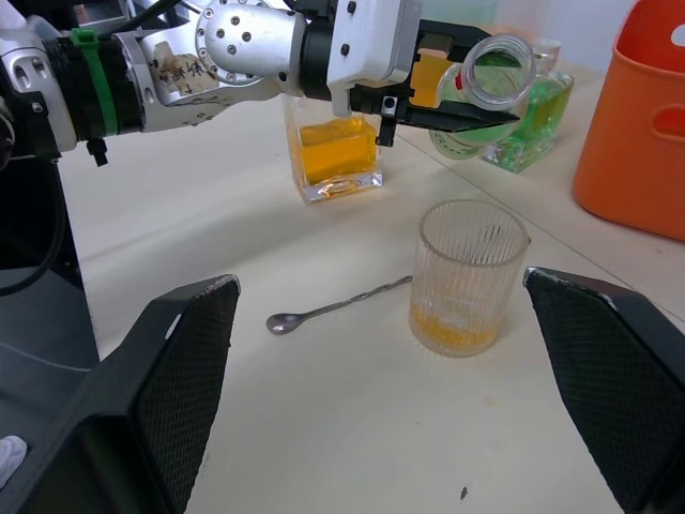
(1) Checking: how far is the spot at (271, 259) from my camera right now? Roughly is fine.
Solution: 38 cm
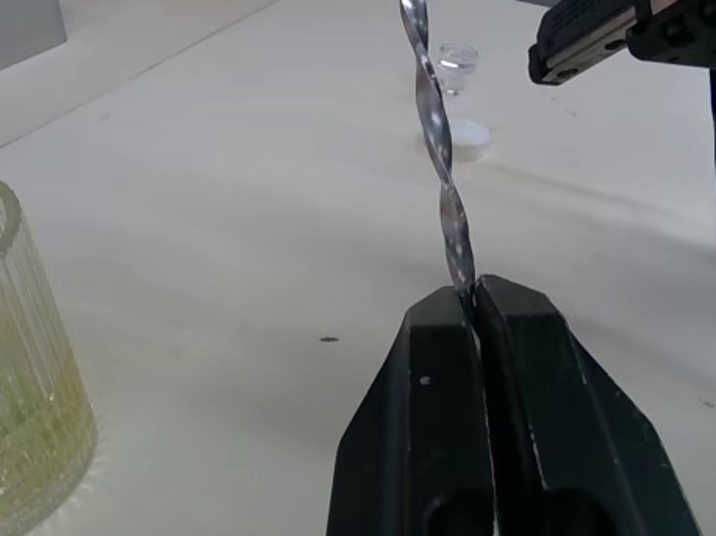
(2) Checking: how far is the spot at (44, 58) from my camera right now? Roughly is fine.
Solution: 45 cm
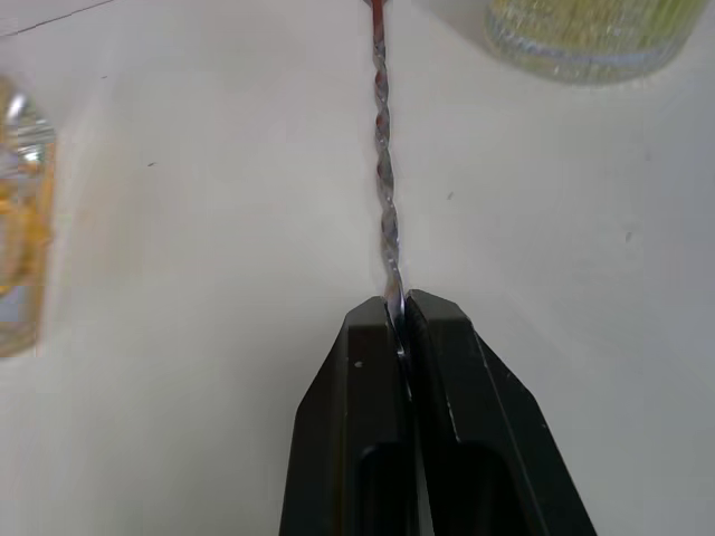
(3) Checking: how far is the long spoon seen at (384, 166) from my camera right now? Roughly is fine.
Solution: 13 cm
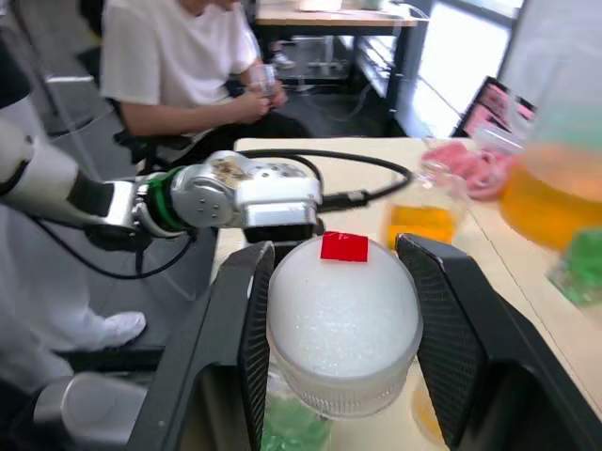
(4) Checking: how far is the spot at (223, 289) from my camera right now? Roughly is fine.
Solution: 8 cm
